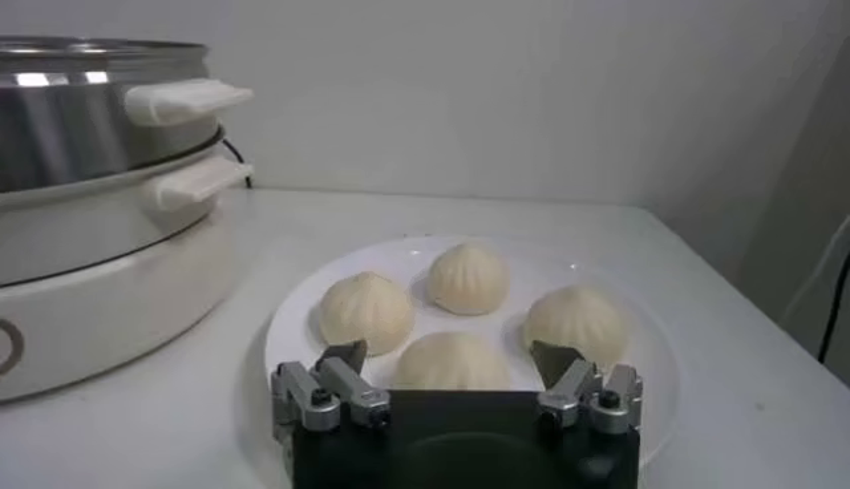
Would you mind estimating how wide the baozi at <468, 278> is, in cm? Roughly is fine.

8 centimeters

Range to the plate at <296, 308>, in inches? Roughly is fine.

14 inches

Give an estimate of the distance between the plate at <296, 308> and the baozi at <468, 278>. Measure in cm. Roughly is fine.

15 centimeters

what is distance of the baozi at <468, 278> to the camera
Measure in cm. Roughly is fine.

38 centimeters

